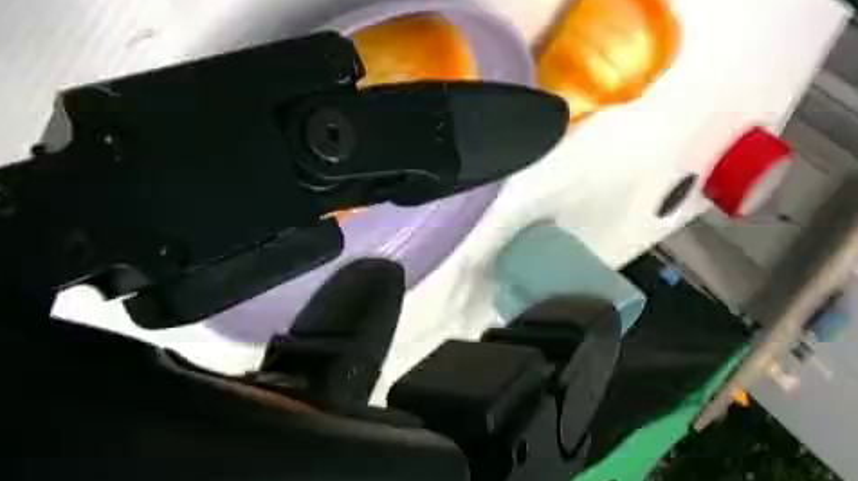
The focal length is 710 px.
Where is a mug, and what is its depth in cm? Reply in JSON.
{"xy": [556, 276], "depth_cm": 51.6}
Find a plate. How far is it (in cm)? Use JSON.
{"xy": [402, 238], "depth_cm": 41.7}
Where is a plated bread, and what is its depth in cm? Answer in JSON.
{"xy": [406, 44], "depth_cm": 28.5}
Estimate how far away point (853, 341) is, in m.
2.208
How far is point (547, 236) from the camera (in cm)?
53.3
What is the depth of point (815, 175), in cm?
206.7
